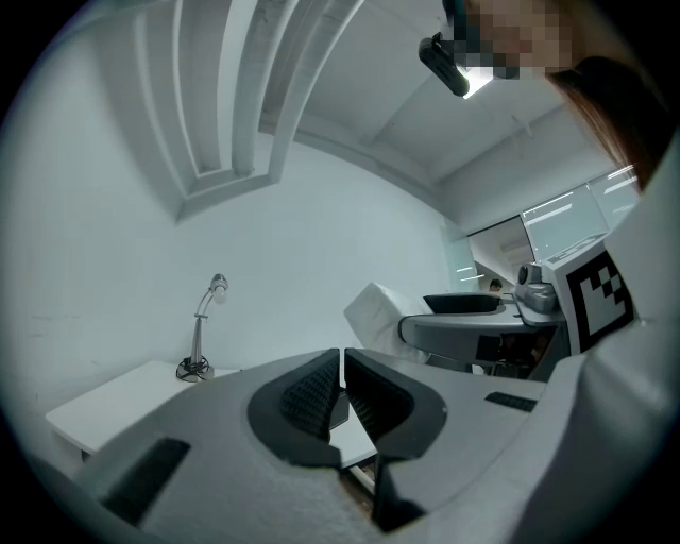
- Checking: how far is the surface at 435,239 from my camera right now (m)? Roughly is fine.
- Approx. 1.62 meters
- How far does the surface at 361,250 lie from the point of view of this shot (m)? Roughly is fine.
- Approx. 1.10 meters
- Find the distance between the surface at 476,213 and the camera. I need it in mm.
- Approx. 1969 millimeters
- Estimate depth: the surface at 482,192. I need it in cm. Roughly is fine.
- Approx. 187 centimeters
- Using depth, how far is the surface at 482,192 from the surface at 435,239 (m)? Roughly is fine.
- Approx. 1.49 meters
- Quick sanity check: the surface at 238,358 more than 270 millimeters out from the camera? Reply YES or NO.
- YES
